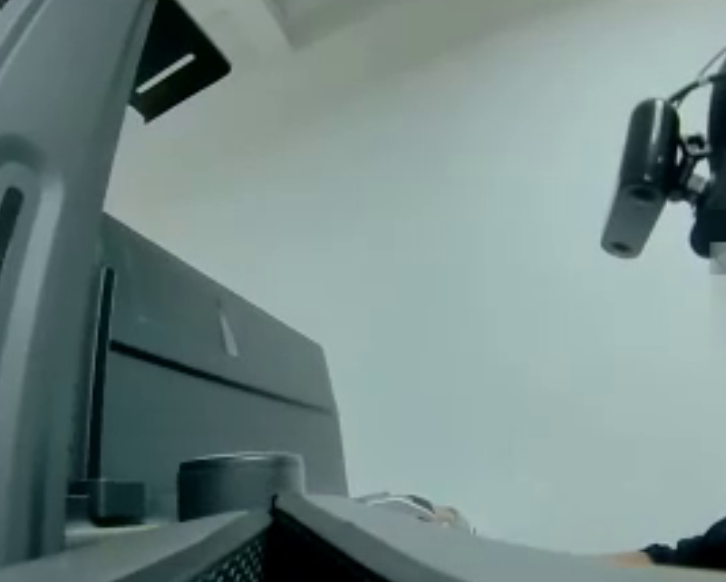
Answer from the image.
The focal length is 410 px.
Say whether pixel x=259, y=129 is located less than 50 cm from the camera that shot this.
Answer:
no
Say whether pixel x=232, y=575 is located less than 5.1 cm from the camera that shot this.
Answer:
no
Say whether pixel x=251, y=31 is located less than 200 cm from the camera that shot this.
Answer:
yes
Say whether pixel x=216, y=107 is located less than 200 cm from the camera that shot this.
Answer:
yes
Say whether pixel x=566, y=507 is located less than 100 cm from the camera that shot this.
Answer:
yes
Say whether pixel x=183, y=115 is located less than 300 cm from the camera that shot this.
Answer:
yes
